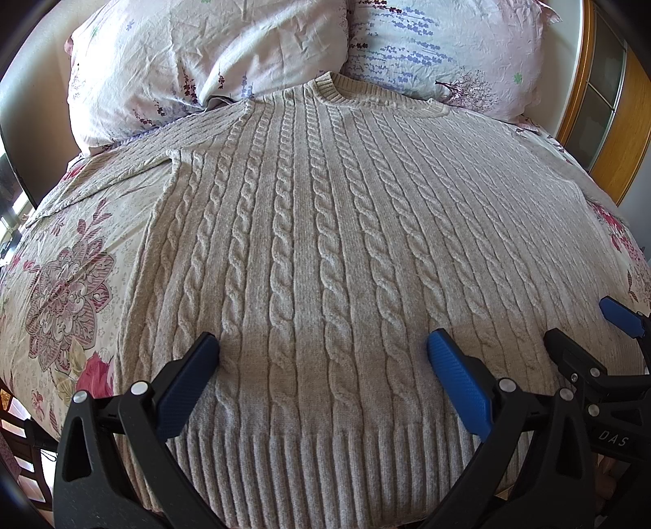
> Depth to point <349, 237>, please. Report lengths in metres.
About 0.142 metres.
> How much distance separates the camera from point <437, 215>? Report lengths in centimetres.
About 15.6 centimetres.
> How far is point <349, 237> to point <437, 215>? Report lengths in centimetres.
About 6.7 centimetres.
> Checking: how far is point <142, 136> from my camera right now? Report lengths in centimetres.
About 29.1 centimetres.
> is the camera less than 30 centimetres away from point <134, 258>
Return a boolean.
True
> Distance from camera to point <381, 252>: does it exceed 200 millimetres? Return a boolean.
False
